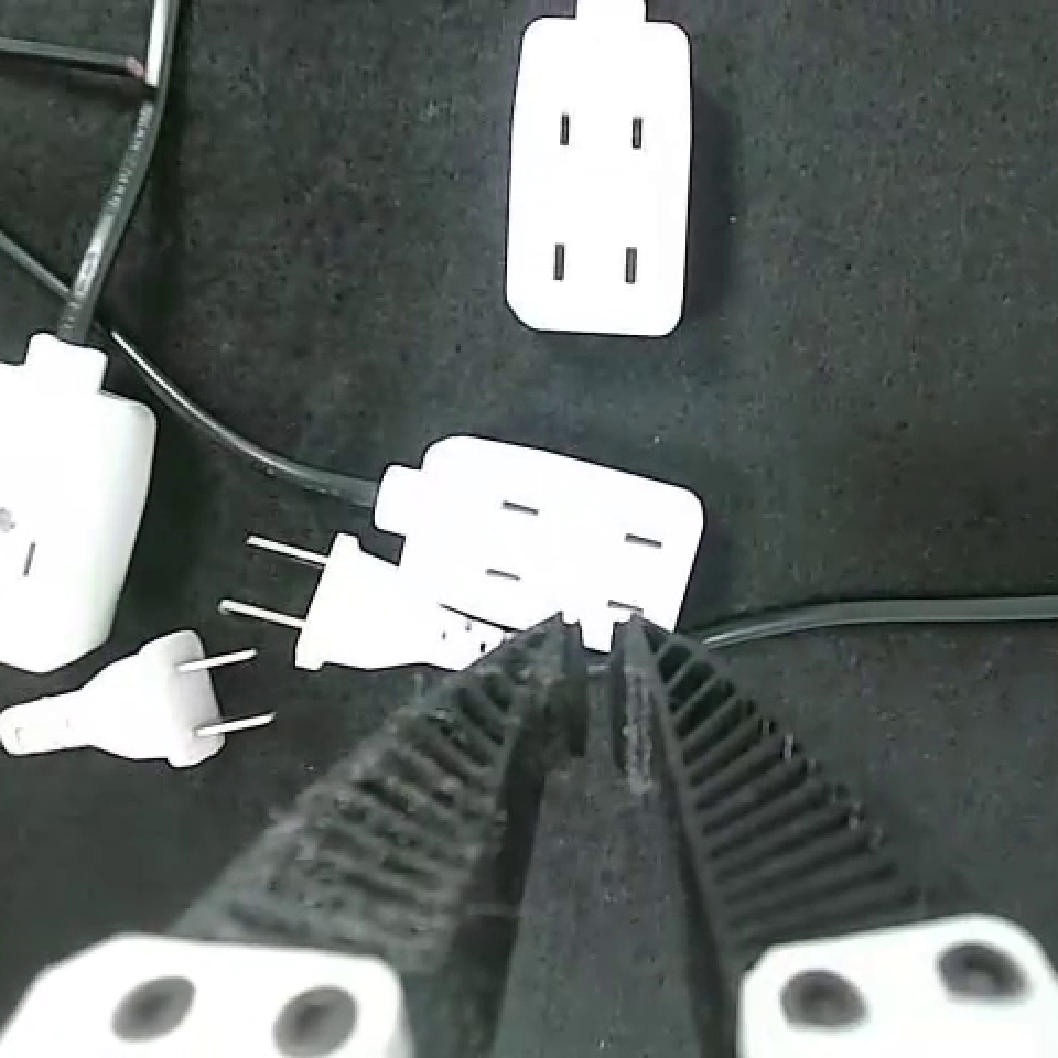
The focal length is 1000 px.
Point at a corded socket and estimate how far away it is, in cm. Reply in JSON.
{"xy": [38, 527], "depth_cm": 17.2}
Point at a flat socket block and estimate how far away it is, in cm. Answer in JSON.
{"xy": [552, 541], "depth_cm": 17.1}
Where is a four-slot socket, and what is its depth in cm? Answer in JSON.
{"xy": [598, 177], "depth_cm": 16.4}
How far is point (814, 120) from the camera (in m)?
0.179
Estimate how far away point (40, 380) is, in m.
0.170
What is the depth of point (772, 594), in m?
0.188
